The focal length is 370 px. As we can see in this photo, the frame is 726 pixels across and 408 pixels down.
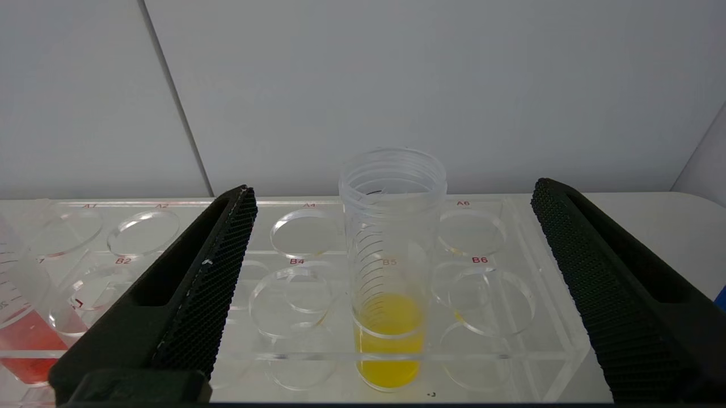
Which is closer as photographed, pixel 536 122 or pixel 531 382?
pixel 531 382

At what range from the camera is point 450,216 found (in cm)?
27.3

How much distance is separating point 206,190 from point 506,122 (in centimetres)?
25.0

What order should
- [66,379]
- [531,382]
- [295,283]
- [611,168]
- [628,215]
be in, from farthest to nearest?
[611,168], [628,215], [295,283], [531,382], [66,379]

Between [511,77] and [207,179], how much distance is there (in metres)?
0.249

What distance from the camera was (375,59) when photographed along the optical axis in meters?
0.247

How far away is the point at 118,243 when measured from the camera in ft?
0.845

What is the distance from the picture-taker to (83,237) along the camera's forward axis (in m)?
0.236

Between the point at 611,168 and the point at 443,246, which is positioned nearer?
the point at 443,246

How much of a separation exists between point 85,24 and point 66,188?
151 millimetres

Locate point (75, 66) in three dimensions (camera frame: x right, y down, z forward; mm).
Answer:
(-197, -97, 249)

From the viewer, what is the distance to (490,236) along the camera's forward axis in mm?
258

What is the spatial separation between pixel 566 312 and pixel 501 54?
0.167m

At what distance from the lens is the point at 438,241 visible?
0.251 m

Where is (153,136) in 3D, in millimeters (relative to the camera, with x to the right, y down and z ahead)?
(-163, -56, 283)

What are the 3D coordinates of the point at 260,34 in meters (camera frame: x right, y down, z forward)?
(-0.068, -0.112, 0.236)

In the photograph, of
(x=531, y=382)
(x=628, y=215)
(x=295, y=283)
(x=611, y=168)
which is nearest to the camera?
(x=531, y=382)

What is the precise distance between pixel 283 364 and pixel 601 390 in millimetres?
155

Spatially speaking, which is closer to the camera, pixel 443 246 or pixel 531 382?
pixel 531 382

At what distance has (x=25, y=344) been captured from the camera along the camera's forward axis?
144 mm

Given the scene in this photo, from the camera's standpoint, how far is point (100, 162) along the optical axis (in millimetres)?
298

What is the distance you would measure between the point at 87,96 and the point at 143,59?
0.186ft

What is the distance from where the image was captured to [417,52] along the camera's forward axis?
244mm
